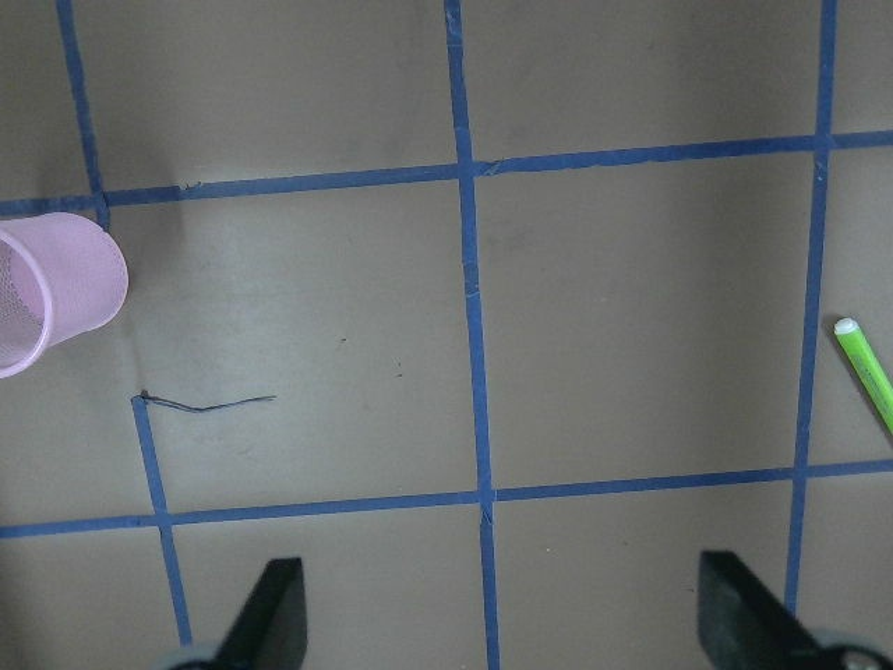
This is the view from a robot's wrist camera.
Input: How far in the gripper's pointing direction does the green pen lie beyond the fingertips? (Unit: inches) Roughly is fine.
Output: 12 in
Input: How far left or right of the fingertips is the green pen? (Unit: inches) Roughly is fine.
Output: right: 10 in
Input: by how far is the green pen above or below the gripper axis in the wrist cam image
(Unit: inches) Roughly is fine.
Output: up: 1 in
